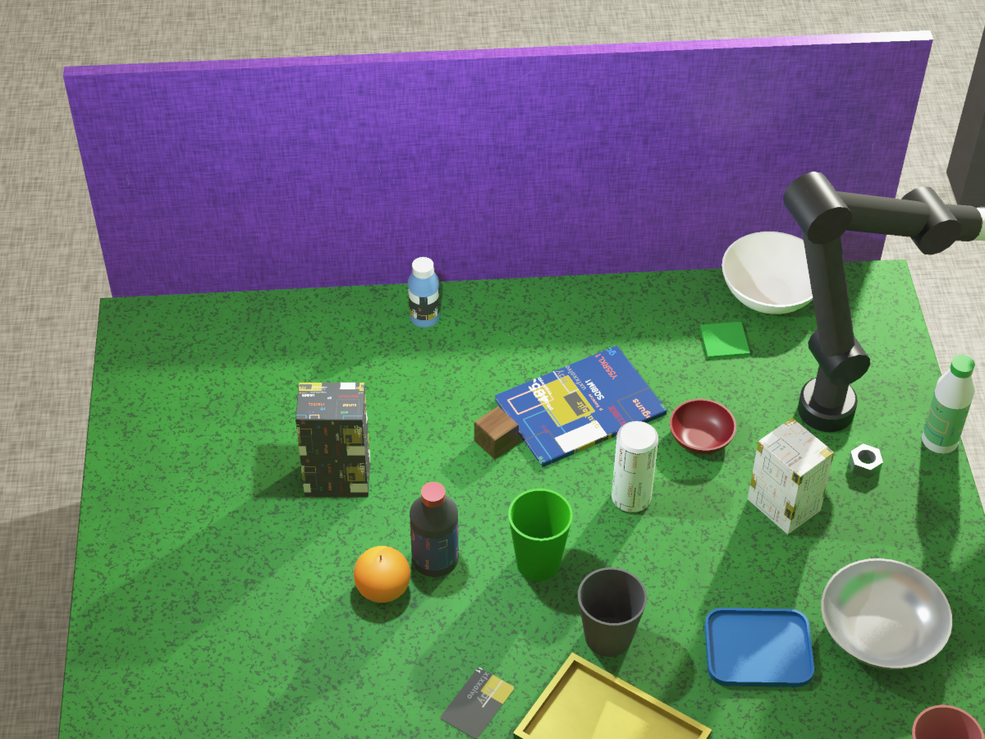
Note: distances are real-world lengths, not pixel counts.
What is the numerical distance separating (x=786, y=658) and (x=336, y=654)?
0.561 meters

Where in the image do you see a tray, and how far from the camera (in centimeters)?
[758, 647], 226.6 centimeters

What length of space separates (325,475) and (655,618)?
18.48 inches

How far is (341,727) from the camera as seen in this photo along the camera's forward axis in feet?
7.192

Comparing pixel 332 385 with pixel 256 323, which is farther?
pixel 256 323

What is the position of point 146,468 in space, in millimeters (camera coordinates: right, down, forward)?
(-468, 134, 2450)

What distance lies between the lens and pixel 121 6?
13.512 feet

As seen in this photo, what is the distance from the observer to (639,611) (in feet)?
7.308

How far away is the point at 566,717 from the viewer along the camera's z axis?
7.215 feet

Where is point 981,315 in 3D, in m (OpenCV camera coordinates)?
(0.946, -0.104, 3.506)

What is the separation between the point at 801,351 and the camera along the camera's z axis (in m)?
2.596

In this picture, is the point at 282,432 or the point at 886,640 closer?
the point at 886,640

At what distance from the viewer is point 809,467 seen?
2.299m

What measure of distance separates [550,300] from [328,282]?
15.45 inches

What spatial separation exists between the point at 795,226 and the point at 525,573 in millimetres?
819

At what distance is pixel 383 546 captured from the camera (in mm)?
2299

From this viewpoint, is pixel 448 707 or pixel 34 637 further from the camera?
pixel 34 637

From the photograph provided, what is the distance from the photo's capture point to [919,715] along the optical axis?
2.107 m

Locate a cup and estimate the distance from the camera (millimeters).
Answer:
(539, 531), 2348 millimeters
